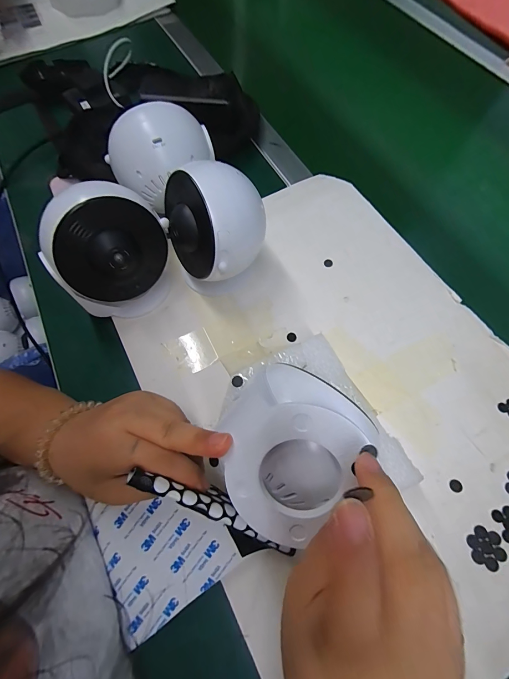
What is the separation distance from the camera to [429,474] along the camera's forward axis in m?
0.277

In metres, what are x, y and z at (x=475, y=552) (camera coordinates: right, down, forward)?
(0.181, 0.174, 0.253)

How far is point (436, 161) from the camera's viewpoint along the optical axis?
3.455 ft

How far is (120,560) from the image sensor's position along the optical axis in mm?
239

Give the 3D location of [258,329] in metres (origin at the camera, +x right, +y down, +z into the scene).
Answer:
(0.005, -0.011, 0.336)

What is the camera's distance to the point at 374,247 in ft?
1.236

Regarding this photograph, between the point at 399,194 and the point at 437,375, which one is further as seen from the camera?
the point at 399,194

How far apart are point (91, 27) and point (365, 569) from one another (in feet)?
3.170

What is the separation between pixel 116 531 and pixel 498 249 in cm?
129.9

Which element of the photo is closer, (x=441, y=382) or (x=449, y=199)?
(x=441, y=382)

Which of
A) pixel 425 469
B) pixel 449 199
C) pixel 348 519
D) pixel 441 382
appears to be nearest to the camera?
pixel 348 519

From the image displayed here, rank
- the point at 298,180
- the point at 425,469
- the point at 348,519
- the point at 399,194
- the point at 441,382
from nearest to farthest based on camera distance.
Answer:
the point at 348,519 < the point at 425,469 < the point at 441,382 < the point at 298,180 < the point at 399,194

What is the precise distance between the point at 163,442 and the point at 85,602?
13.9cm

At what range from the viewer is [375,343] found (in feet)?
1.070

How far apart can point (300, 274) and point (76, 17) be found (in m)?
0.737

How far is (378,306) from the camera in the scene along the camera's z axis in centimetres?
34.3

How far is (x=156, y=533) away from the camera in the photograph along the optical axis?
239 millimetres

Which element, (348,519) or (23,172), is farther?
(23,172)

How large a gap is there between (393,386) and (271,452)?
0.569ft

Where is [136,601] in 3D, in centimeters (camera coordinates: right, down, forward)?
(-8.9, 19.7, 23.3)

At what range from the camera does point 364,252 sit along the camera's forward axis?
376mm

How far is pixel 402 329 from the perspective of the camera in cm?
33.2

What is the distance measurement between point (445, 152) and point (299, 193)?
3.084 feet
